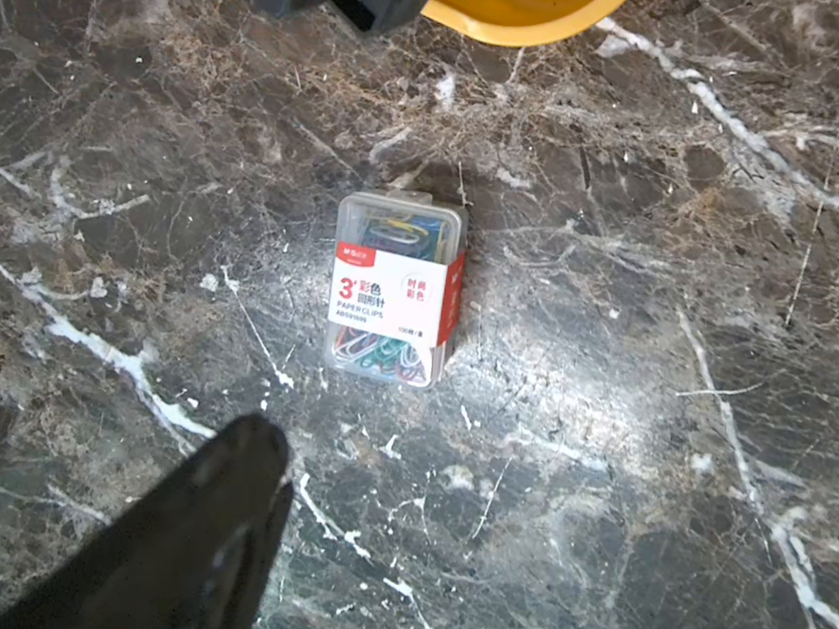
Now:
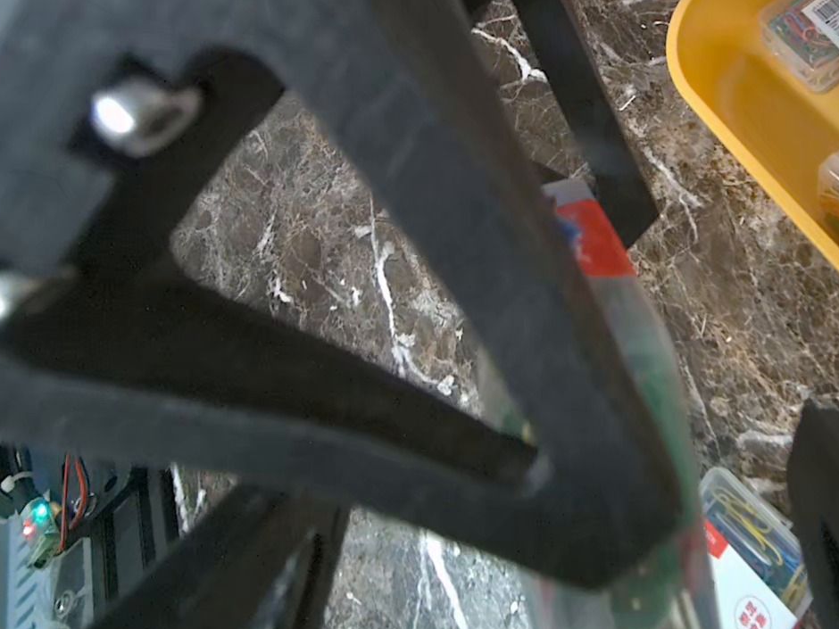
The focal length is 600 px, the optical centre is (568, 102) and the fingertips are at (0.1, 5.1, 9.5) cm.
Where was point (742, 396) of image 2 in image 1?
[357, 120]
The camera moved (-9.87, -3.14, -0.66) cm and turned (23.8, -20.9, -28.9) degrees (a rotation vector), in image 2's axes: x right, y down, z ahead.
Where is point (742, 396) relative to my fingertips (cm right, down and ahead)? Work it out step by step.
In image 1: (357, 120)
Lens distortion: small
With the camera's turn undone = (357, 120) rotated by (-23.8, 20.9, 28.9) degrees = (525, 315)
Disparity in x = 525 − 742 = -217 px
Pixels from centre = 525 − 568 = -43 px
Depth = (focal length × move right − pixels from centre × move ahead) / disparity = (600 × (-9.87) − (-43) × (-0.66)) / (-217) = (-5922 − 28.38) / (-217) = -5950.38 / (-217) = 27.4 cm
Right of the camera ≈ 7.9 cm
Down from the camera ≈ 12.6 cm
From the fingertips = (right, down, depth) − fingertips = (7.9, 12.6, 27.4) − (0.1, 5.1, 9.5) = (7.8, 7.5, 17.9) cm
Between the fingers? no
